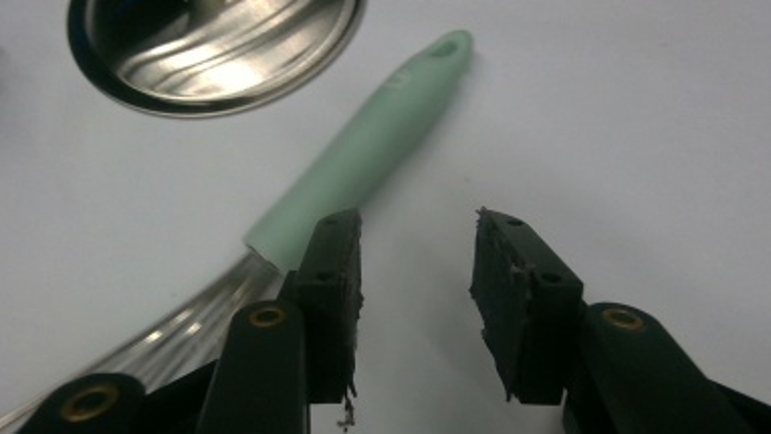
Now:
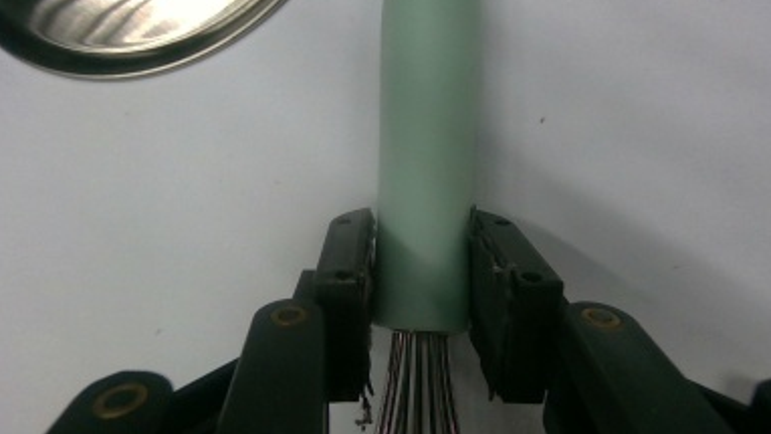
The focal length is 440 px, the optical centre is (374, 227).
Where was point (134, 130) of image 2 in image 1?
[178, 152]
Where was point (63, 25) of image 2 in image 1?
[141, 75]
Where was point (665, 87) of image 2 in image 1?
[545, 173]
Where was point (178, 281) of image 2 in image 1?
[191, 261]
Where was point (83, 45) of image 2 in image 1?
[153, 91]
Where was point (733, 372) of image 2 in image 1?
hidden
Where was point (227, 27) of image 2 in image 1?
[261, 95]
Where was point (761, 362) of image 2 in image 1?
hidden
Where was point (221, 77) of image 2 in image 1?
[249, 126]
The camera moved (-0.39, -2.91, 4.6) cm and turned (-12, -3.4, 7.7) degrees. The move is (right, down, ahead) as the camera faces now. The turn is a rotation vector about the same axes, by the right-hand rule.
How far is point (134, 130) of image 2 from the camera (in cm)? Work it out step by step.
In image 1: (178, 152)
Lens distortion: small
Without the rotation = (178, 152) rotated by (12, 3.4, -7.7) degrees = (184, 83)
Parallax in x = 184 - 134 = 50 px
Pixels from centre = 184 - 374 = -190 px
Depth = (focal length * move right - pixels from centre * move ahead) / parallax = (440 * (-0.39) - (-190) * 4.6) / 50 = (-171.6 - (-874)) / 50 = 702.4 / 50 = 14.0 cm
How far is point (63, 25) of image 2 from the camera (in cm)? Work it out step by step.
In image 1: (141, 75)
Lens distortion: small
Without the rotation = (141, 75) rotated by (12, 3.4, -7.7) degrees = (128, 4)
Parallax in x = 128 - 63 = 65 px
Pixels from centre = 128 - 374 = -246 px
Depth = (focal length * move right - pixels from centre * move ahead) / parallax = (440 * (-0.39) - (-246) * 4.6) / 65 = (-171.6 - (-1131.6)) / 65 = 960 / 65 = 14.8 cm
